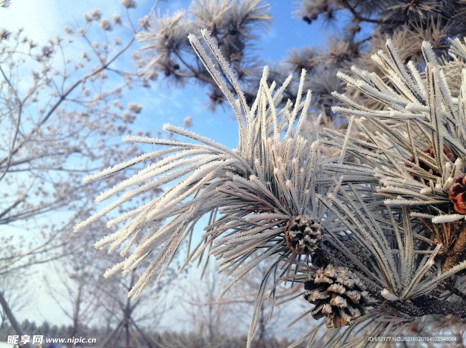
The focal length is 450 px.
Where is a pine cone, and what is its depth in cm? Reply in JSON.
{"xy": [335, 295], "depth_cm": 30.8}
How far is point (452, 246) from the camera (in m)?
0.33
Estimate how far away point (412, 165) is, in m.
0.32
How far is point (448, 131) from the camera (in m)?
0.30
